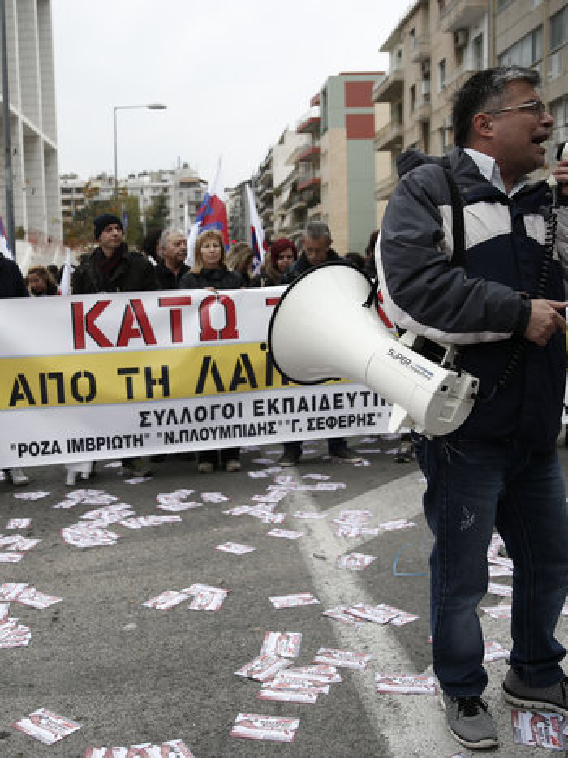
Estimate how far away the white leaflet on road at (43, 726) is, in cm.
261.7
